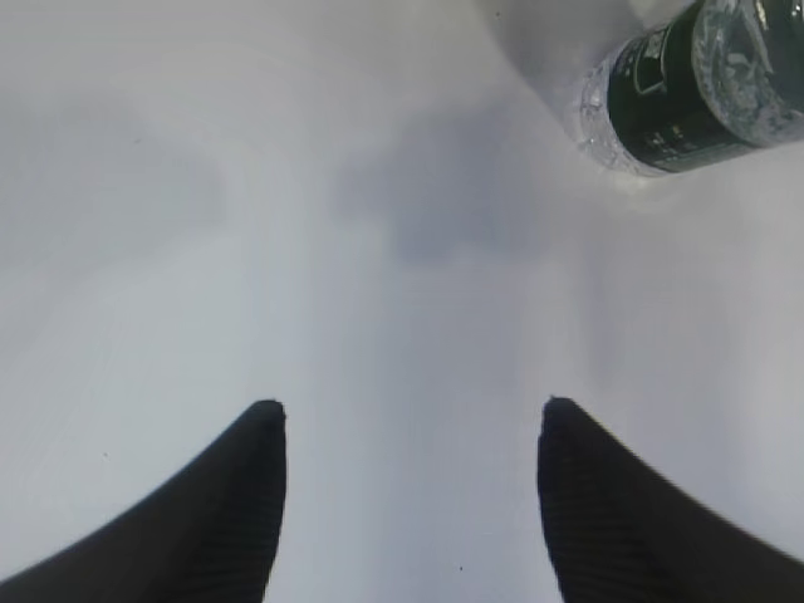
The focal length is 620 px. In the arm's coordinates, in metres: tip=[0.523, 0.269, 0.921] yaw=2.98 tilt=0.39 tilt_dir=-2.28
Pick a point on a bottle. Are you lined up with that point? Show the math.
Bottle: at (705, 91)
Where the gripper would land: (341, 346)
Offset right in the picture ≈ 0.100 m
Offset up in the picture ≈ 0.087 m
Picture right, in the arm's axes = (cos(yaw), sin(yaw)) = (cos(2.98), sin(2.98)) = (-0.987, 0.161)
Picture up, in the arm's axes = (-sin(yaw), cos(yaw)) = (-0.161, -0.987)
Move = offset right × picture right + offset up × picture up = 0.100 × (-0.987, 0.161) + 0.087 × (-0.161, -0.987) = (-0.113, -0.070) m
Target = tip + move = (0.523, 0.269) + (-0.113, -0.070) = (0.410, 0.199) m
Length of the move = √((-0.113)² + (-0.070)²) = 0.133 m
Lined up (within 0.02 m)? 0.133 ≥ 0.02, so no
